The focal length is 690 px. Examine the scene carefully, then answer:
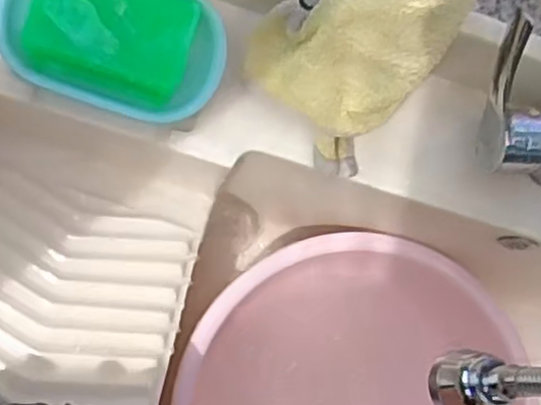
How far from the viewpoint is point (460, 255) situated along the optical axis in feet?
2.43

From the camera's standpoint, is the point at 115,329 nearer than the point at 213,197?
Yes

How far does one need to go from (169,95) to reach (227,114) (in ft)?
0.18

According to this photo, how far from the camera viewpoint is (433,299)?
655mm

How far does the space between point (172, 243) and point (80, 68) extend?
173 mm

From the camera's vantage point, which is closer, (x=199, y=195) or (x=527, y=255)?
(x=199, y=195)

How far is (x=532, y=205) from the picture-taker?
554 mm

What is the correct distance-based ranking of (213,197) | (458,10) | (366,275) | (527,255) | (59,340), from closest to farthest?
1. (458,10)
2. (59,340)
3. (213,197)
4. (366,275)
5. (527,255)

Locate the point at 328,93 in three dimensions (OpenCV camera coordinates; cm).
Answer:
(3.8, -7.2, 47.5)

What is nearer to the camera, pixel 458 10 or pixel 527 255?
pixel 458 10

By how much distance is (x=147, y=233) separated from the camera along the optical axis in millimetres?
561

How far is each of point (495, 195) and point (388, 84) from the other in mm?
150

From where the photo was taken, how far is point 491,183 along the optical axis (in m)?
0.56

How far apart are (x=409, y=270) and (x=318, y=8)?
0.978ft

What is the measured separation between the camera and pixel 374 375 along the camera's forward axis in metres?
0.67

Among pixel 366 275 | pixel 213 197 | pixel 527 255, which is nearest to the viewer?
pixel 213 197

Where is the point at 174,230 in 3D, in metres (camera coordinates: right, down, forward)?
(-0.081, 0.024, 0.571)

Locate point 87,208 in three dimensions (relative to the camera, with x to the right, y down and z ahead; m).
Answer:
(-0.151, 0.005, 0.558)

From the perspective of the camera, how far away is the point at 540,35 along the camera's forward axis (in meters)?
0.54

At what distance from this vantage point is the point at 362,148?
1.751ft

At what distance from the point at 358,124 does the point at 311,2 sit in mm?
90

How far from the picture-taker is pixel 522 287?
742mm

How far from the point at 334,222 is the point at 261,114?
17.7 cm
